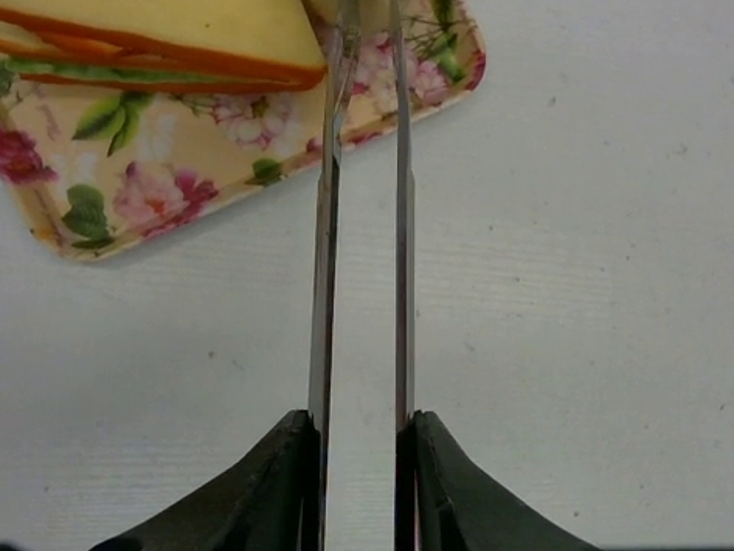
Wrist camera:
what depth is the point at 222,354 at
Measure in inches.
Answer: 10.7 inches.
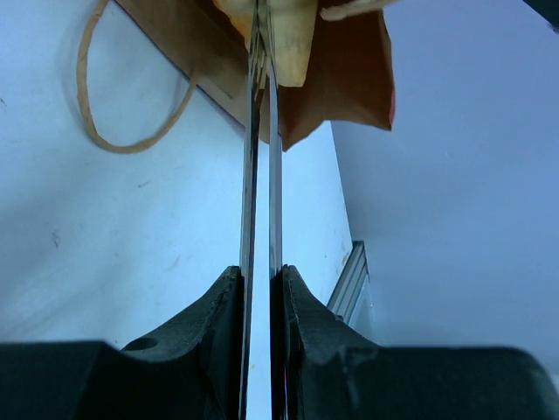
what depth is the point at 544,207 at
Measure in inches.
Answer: 21.0 inches.
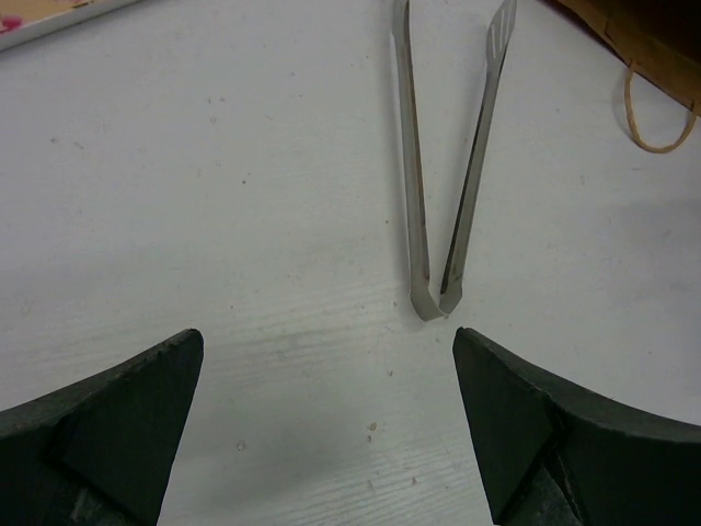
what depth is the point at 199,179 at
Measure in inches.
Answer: 9.6 inches.
